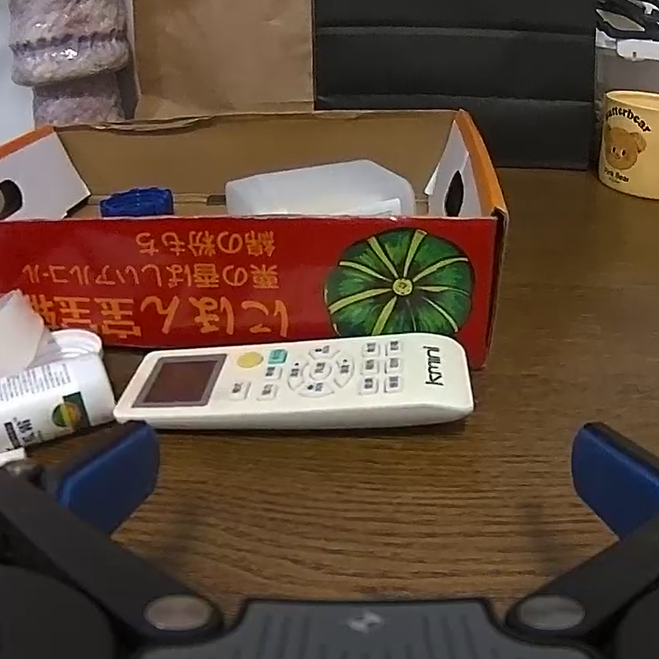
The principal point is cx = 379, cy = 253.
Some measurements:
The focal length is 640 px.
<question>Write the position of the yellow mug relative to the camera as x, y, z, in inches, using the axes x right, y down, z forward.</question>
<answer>(9.1, -3.8, 18.3)</answer>
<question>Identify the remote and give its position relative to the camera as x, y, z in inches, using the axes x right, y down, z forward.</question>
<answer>(-1.0, 1.4, 9.1)</answer>
